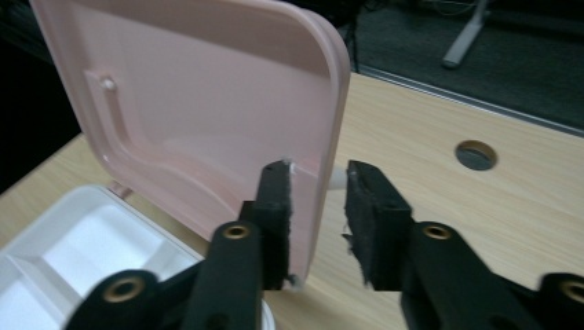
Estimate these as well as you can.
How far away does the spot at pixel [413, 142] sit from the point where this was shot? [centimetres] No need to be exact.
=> The camera is 40 cm from the spot at pixel [413, 142].
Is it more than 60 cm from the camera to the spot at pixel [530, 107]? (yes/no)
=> Yes.
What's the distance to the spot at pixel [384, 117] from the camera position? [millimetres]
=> 430 mm, roughly.
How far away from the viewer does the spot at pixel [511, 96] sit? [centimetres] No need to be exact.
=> Estimated at 128 cm.
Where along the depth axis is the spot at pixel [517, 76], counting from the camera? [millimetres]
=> 1343 mm or so.
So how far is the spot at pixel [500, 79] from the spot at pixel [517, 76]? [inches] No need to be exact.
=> That's roughly 3 in.
